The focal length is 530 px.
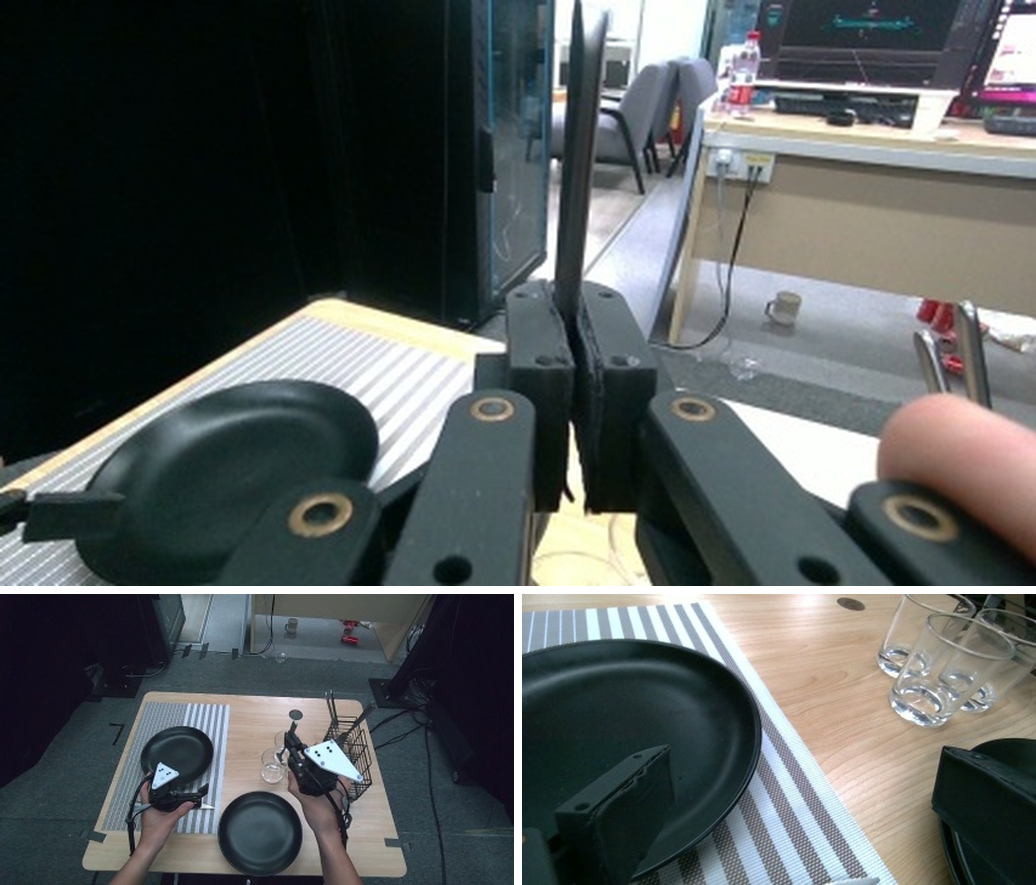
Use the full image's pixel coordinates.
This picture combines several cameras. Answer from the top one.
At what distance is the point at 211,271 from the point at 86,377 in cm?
34.0

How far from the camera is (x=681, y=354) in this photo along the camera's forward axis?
176.1 centimetres

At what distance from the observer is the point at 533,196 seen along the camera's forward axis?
202.2 cm

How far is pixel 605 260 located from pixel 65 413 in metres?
1.956

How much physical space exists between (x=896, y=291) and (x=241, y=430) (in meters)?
1.642

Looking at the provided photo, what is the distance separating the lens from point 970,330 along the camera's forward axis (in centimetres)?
23.8

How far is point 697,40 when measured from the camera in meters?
4.421

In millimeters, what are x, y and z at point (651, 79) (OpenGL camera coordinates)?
(819, 1293, -3201)

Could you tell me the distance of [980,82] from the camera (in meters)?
1.539

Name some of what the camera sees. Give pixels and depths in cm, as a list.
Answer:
- utensil (579,148): 8.6 cm

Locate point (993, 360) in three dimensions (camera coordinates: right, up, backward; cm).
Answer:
(160.2, -22.7, -176.7)

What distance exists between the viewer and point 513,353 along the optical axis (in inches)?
3.23

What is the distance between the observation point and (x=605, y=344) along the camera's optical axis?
82 mm

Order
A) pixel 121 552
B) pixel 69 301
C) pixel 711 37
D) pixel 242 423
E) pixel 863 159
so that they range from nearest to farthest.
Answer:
pixel 121 552 → pixel 242 423 → pixel 69 301 → pixel 863 159 → pixel 711 37

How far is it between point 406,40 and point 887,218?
1.337 meters

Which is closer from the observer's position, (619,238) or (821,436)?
(821,436)

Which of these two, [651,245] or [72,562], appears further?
[651,245]

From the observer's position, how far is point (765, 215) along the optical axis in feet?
4.949
